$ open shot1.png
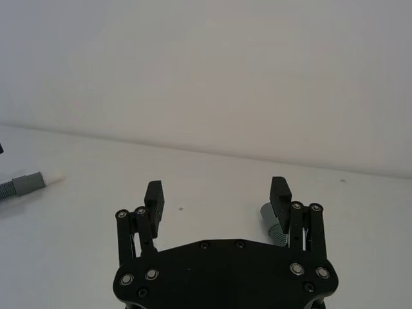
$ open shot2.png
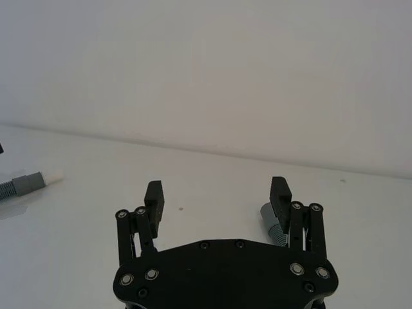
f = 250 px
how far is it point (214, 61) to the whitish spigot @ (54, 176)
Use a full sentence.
Going straight from point (214, 61) to the whitish spigot @ (54, 176) covers 31.3 cm.
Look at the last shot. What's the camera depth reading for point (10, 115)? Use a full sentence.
The camera sees point (10, 115) at a depth of 53.8 cm.
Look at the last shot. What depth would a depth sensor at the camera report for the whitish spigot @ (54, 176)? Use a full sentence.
Seen from the camera, the whitish spigot @ (54, 176) lies at a depth of 40.1 cm.
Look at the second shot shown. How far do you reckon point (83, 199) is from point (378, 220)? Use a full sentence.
The estimated distance from point (378, 220) to point (83, 199) is 41.3 cm.
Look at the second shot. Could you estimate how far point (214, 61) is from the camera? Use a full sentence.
The distance between the lens and point (214, 61) is 40.4 cm.
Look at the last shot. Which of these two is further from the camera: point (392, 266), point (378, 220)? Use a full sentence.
From the camera's viewpoint, the farther of point (392, 266) and point (378, 220) is point (378, 220).
